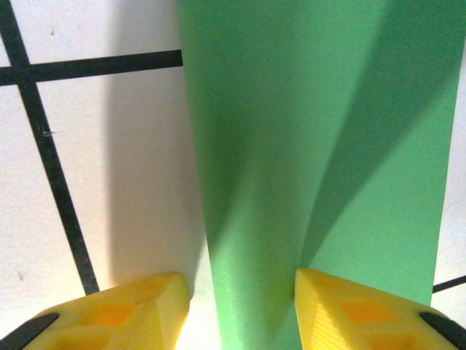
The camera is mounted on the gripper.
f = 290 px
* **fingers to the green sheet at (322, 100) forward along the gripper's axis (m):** 0.016
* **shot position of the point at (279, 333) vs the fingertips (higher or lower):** lower
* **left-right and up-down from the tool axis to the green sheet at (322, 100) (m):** 0.025 right / 0.055 up
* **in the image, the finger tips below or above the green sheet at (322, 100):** below
